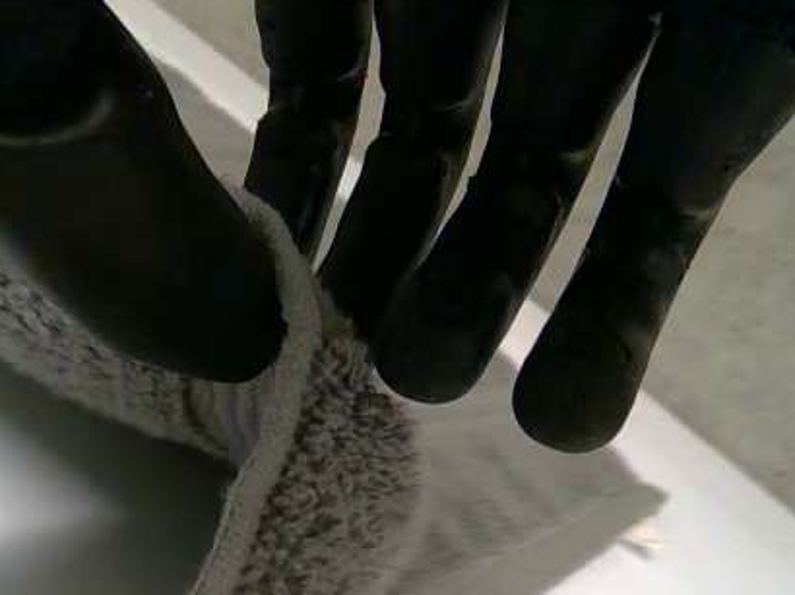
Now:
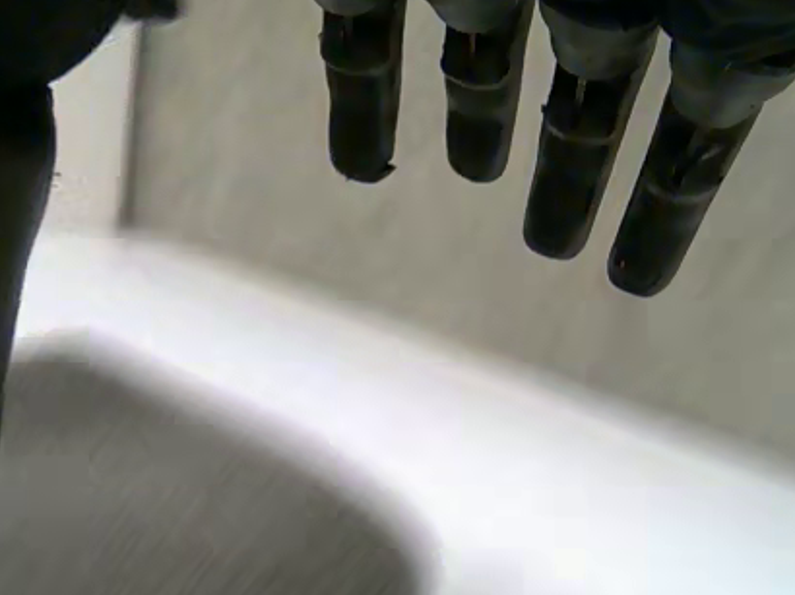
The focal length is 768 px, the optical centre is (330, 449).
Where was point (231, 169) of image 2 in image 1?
out of view
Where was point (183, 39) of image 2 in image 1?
out of view
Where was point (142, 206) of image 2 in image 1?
out of view
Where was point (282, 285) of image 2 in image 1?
[200, 42]
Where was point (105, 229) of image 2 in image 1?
out of view
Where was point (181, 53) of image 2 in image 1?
out of view
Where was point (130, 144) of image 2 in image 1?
out of view
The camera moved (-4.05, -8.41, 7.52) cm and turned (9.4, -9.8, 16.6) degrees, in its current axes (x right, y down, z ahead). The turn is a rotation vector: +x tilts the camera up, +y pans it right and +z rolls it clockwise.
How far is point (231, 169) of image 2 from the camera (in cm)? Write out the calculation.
Same point in image 1: out of view, so can't triangulate
Depth by eye ≈ 83.4 cm
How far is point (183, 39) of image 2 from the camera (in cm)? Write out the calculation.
Same point in image 1: out of view, so can't triangulate
Depth by eye ≈ 83.4 cm
